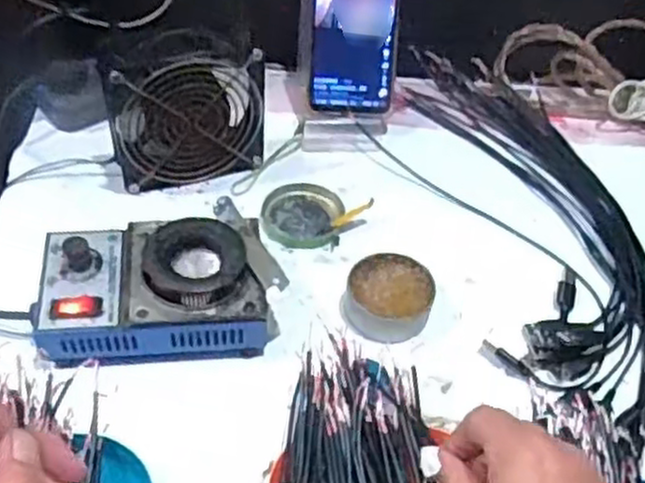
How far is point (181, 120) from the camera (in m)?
0.582
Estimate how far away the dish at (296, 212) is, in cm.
62.1
